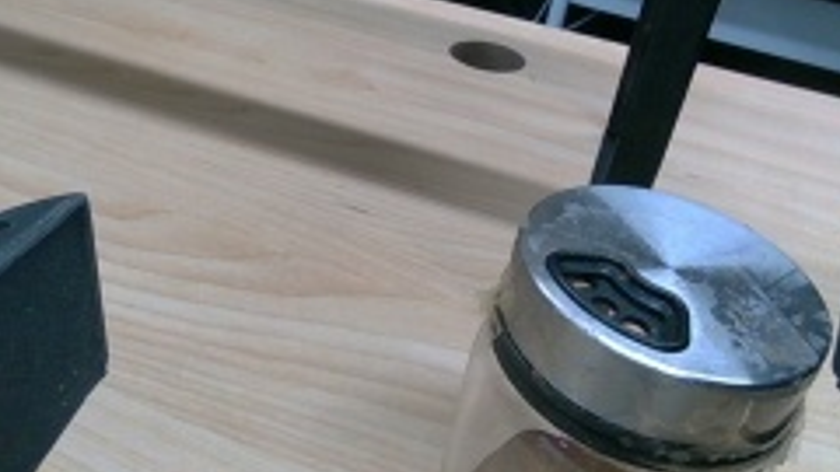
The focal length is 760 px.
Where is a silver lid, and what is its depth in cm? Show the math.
Pixel: (663, 319)
Opposite edges: (518, 234), (800, 397)
Span in pixels = sqrt((800 - 518)^2 + (397 - 234)^2) = 326 px
Physical span ≈ 5.0 cm
Depth = focal length * physical span / span in pixels = 760 * 5.0 / 326 = 11.7 cm
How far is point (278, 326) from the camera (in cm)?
25.9
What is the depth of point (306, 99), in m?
0.41
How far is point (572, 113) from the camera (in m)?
0.43
